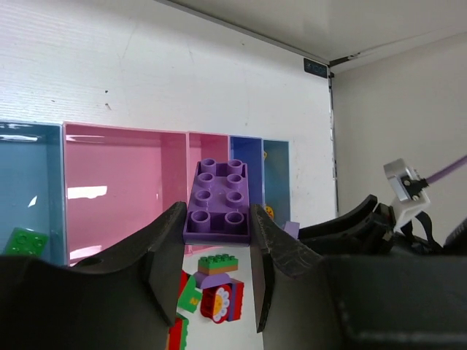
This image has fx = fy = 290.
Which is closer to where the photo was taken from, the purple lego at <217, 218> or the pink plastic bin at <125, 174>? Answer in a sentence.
Depth-wise, of the purple lego at <217, 218> and the pink plastic bin at <125, 174>, the nearer is the purple lego.
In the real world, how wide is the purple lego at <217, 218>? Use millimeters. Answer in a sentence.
The purple lego at <217, 218> is roughly 31 mm across.
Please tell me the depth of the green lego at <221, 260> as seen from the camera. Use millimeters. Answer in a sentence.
The green lego at <221, 260> sits 481 mm from the camera.
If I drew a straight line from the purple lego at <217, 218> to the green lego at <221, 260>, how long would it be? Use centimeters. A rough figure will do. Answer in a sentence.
The real-world distance between the purple lego at <217, 218> and the green lego at <221, 260> is approximately 36 cm.
